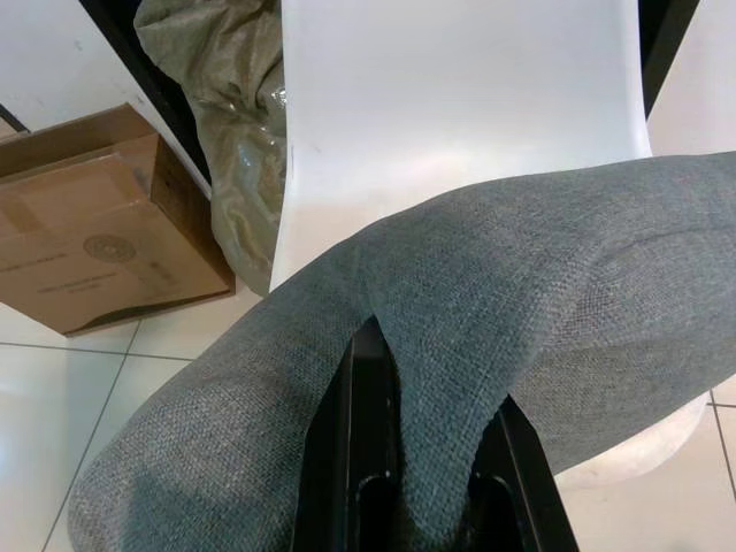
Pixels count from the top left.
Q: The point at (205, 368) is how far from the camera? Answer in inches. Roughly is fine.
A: about 5 in
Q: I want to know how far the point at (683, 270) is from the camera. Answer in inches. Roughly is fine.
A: about 4 in
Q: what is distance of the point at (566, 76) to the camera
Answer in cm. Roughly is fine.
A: about 48 cm
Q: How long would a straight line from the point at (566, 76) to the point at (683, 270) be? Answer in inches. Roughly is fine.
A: about 17 in
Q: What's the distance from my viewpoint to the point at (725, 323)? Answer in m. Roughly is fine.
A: about 0.12 m
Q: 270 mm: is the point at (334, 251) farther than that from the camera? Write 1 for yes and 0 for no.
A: 0
